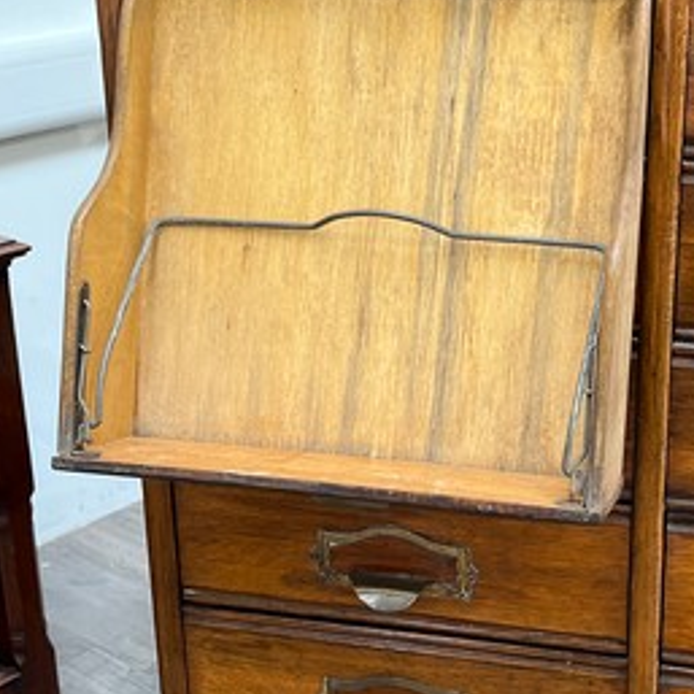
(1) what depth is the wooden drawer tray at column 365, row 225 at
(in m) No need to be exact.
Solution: 1.32 m
